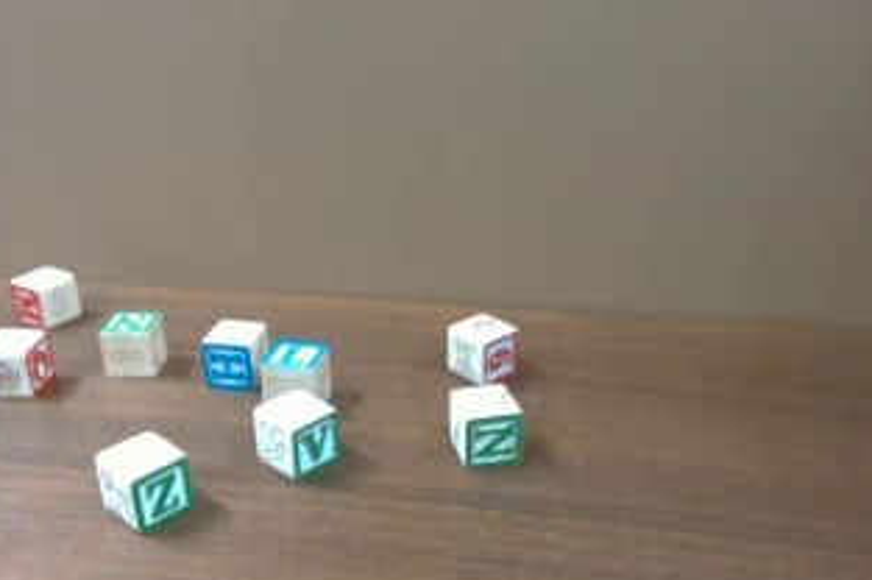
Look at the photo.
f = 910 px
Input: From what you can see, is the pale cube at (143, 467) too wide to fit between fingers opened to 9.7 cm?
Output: no
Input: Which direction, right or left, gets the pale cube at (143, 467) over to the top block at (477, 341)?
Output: right
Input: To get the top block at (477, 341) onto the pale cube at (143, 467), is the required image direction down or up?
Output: down
